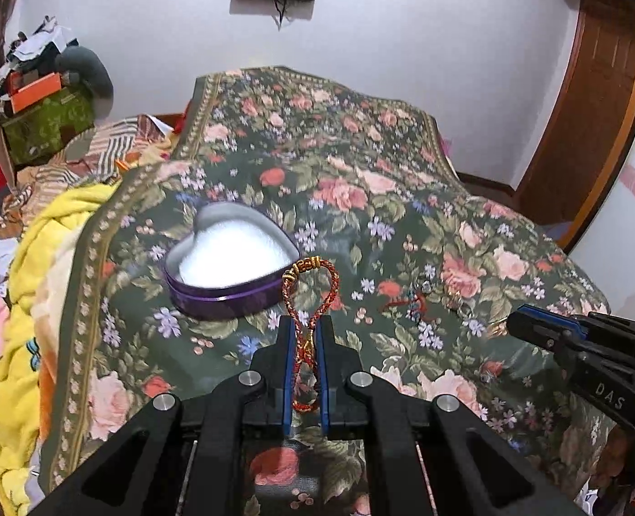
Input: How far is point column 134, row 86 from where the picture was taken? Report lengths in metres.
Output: Close to 1.080 metres.
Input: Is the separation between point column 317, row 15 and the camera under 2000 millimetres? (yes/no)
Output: yes
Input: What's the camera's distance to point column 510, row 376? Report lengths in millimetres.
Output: Depth: 185 millimetres.
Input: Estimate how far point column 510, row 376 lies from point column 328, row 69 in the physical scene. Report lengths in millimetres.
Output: Just about 1545 millimetres.
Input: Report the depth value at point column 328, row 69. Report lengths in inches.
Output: Depth: 49.3 inches.
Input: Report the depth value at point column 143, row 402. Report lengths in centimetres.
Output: Point column 143, row 402 sits about 13.6 centimetres away.
